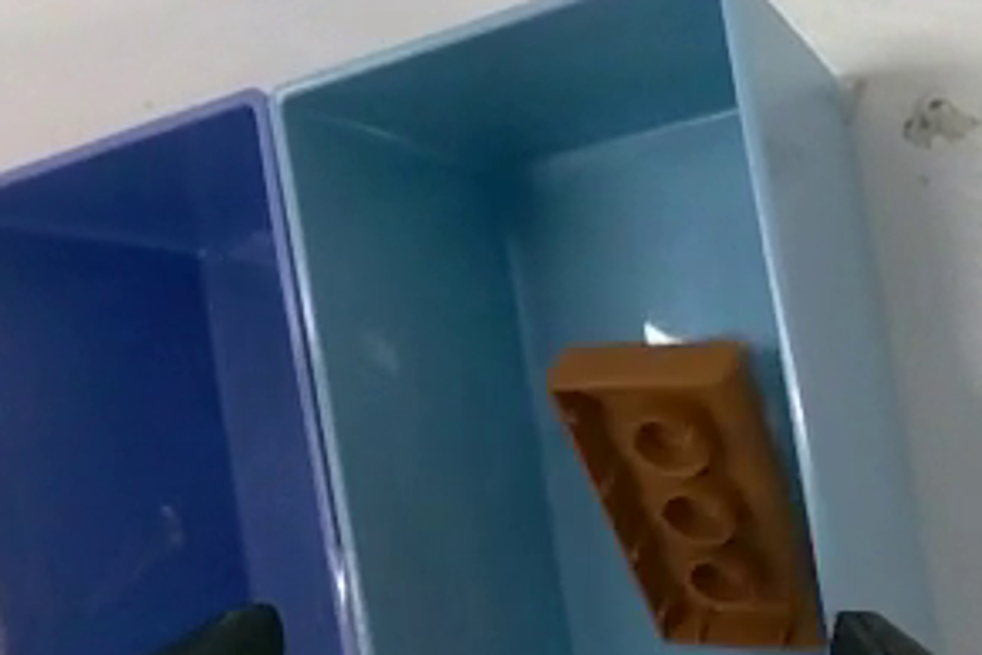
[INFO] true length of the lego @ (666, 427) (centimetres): 5
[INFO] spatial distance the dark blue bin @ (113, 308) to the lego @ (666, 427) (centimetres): 12
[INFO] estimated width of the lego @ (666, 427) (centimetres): 3
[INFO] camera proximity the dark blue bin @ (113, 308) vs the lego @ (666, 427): lego
